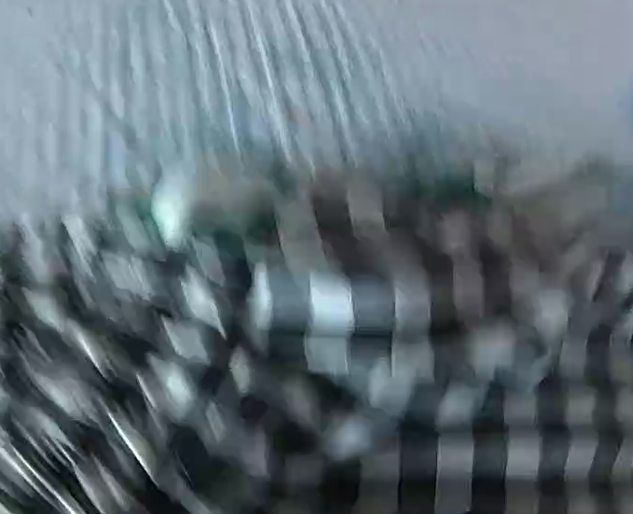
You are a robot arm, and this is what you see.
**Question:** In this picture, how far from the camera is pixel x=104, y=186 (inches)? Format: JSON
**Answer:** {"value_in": 8.3}

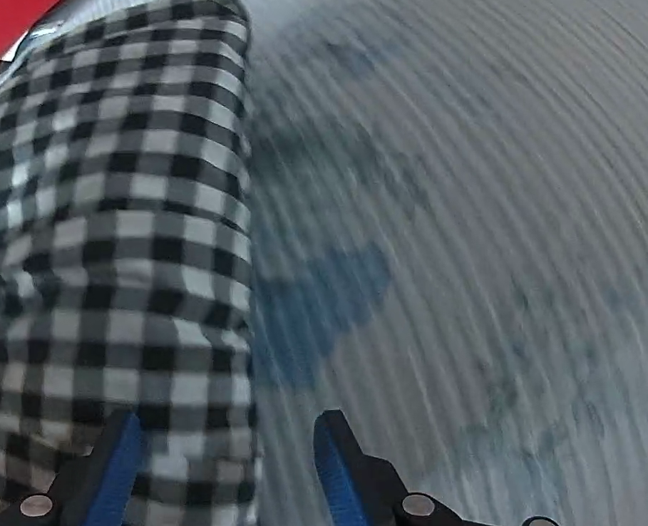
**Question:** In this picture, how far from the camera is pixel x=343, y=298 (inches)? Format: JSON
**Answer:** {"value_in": 7.5}

